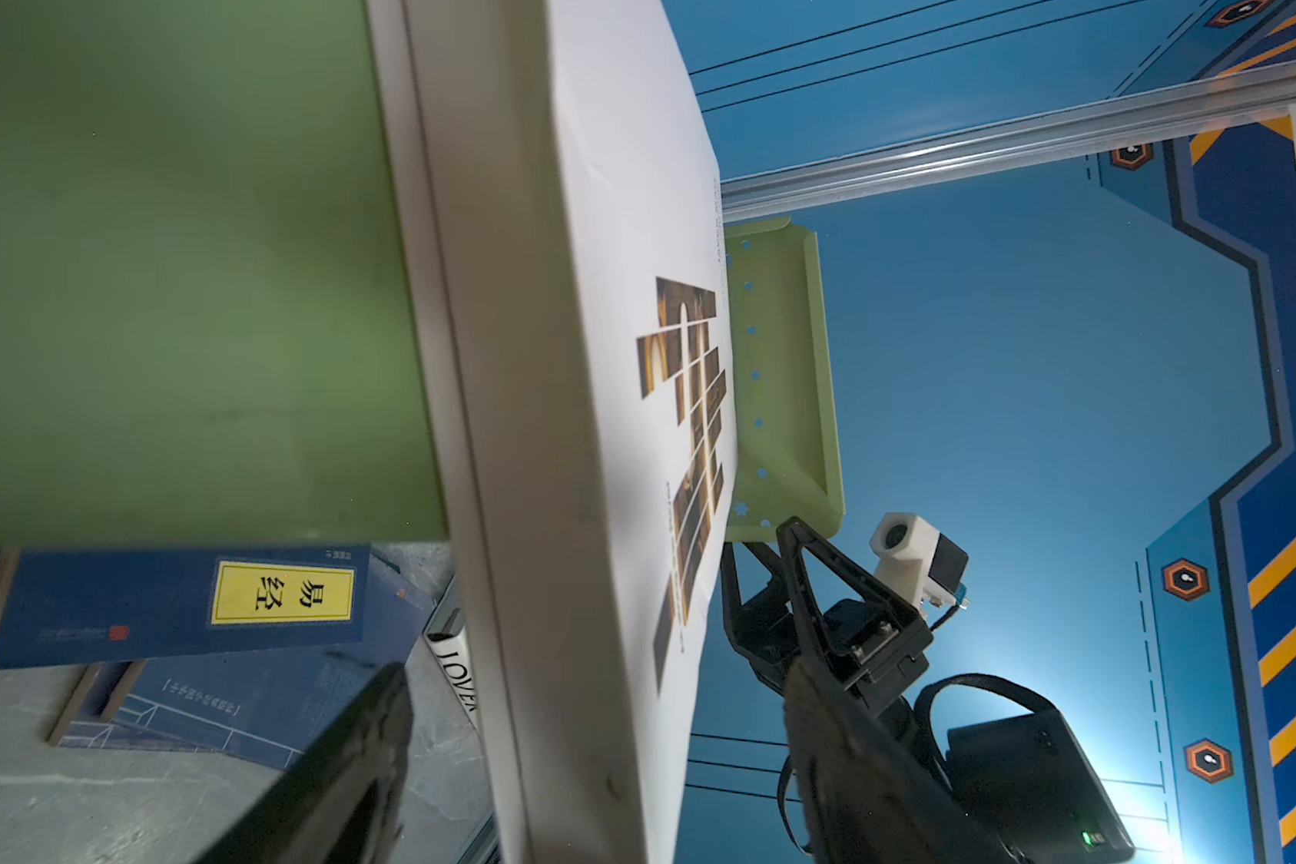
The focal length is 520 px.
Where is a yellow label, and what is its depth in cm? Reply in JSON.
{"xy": [260, 591], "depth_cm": 30.1}
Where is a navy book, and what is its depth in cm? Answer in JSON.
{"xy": [255, 703], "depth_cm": 31.2}
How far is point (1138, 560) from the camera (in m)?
0.636
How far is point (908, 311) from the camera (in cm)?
72.6
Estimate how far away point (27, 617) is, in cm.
20.9
